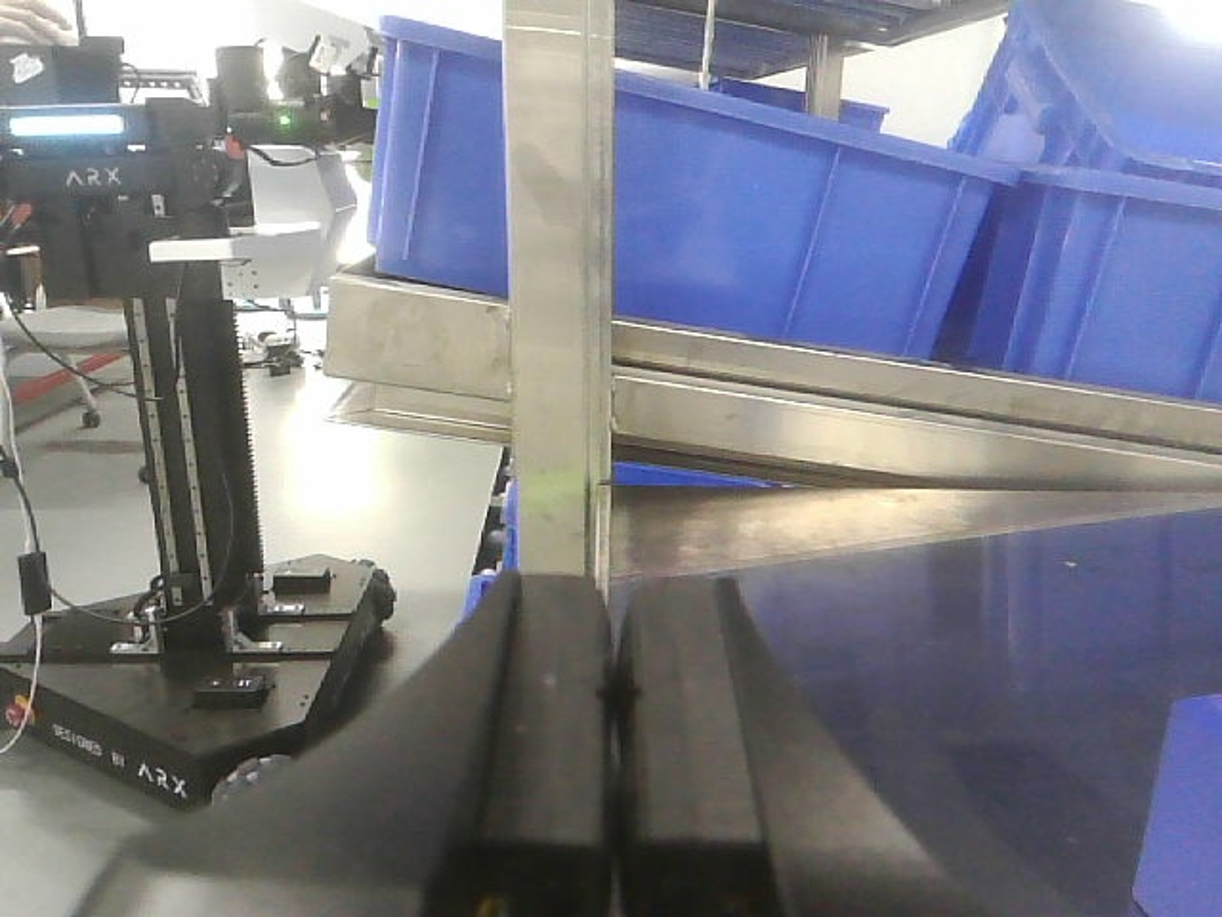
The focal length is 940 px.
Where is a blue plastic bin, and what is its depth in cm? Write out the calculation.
Position in the image: (1100, 291)
Opposite edges: (1092, 383), (1124, 173)
Span in the image = √((1124 - 1092)² + (383 - 173)²) = 212 px
Physical span ≈ 14.6 cm
Distance = focal length · physical span / span in the image = 940 · 14.6 / 212 = 64.7 cm
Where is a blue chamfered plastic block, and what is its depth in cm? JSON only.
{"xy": [1186, 765], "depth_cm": 29.5}
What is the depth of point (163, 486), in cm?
130.1
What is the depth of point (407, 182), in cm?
62.7
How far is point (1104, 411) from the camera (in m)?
0.654
